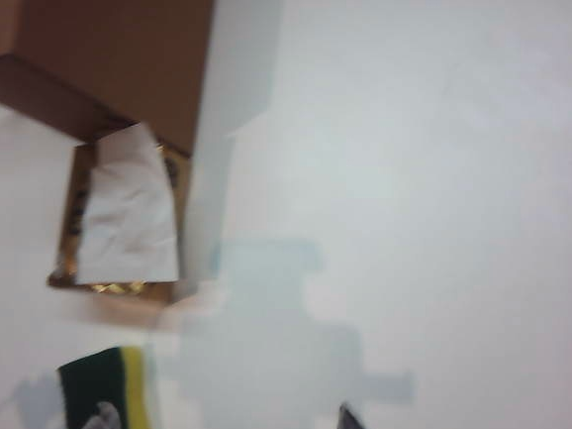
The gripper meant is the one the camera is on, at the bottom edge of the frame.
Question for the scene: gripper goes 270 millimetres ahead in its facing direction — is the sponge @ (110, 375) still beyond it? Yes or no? no
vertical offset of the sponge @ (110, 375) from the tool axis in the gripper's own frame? 21.7 centimetres down
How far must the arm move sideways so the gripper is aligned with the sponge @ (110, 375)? 13.2 centimetres left
